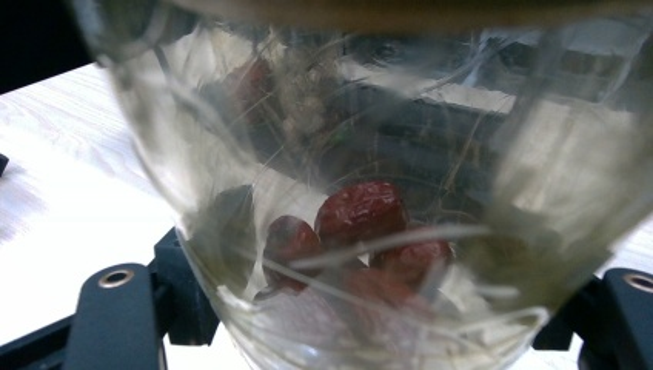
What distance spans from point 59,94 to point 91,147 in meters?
0.171

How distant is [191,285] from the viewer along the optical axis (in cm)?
6.8

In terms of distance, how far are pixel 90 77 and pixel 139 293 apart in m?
0.570

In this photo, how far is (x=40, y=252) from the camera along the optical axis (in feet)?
0.830

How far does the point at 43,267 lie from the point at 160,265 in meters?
0.249

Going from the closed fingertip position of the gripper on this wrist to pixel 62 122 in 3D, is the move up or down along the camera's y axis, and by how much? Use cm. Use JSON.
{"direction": "up", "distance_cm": 8.1}

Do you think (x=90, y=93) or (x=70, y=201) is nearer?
(x=70, y=201)

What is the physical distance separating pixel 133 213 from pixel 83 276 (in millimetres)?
63

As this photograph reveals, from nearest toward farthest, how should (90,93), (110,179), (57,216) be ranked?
(57,216) < (110,179) < (90,93)

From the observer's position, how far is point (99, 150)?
35.4cm

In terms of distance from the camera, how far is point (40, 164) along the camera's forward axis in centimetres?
33.9

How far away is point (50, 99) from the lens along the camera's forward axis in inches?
17.59

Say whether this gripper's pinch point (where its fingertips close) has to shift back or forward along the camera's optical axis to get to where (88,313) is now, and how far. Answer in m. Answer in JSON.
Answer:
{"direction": "back", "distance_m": 0.059}

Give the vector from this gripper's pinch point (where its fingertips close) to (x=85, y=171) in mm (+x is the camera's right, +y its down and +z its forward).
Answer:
(-245, -19, 214)

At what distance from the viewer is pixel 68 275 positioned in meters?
0.236

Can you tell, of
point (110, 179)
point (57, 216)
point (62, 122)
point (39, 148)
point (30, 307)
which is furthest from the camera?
point (62, 122)

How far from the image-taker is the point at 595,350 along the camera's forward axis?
0.062 meters

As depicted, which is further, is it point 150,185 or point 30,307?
point 150,185

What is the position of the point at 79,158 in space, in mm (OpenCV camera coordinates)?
(-255, -27, 344)

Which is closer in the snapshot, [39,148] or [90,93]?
[39,148]

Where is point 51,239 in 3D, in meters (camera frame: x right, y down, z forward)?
(-0.217, 0.044, 0.262)

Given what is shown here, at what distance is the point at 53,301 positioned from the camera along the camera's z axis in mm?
221

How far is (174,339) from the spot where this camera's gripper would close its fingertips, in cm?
6.4

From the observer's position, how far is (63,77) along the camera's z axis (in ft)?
1.635

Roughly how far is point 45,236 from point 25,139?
0.182 metres

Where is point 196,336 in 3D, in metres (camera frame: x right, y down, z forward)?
(-0.027, 0.032, 0.070)

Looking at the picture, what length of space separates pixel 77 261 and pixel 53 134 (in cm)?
21.8
